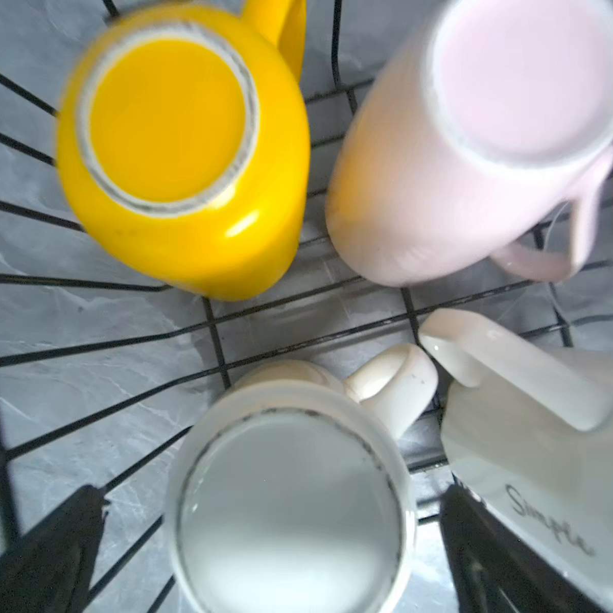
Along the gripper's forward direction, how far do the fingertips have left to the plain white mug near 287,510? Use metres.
Around 0.005 m
